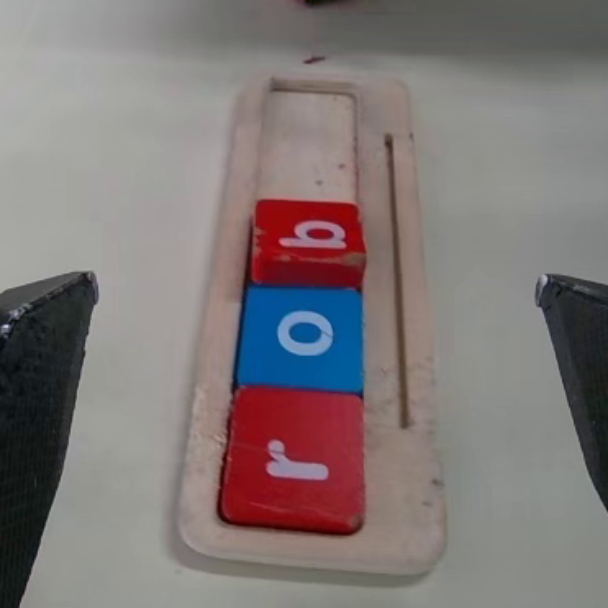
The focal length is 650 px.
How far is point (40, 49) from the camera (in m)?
0.250
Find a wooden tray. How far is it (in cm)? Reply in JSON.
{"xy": [315, 140], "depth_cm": 21.8}
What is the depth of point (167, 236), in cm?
19.5
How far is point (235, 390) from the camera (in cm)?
15.6
